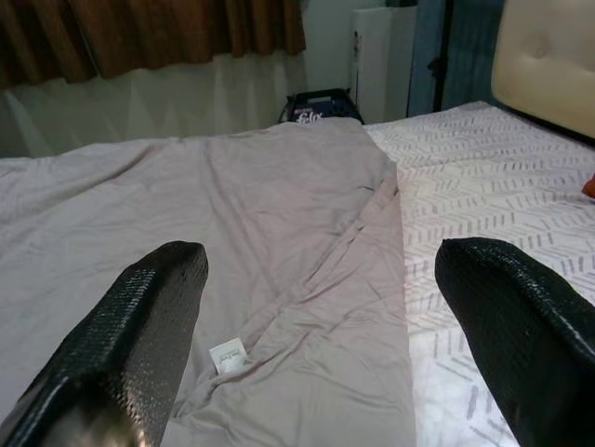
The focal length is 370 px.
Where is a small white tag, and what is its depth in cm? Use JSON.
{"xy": [228, 356], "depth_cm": 40.4}
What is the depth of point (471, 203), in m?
0.708
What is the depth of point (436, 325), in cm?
47.4
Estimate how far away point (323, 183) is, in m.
0.778
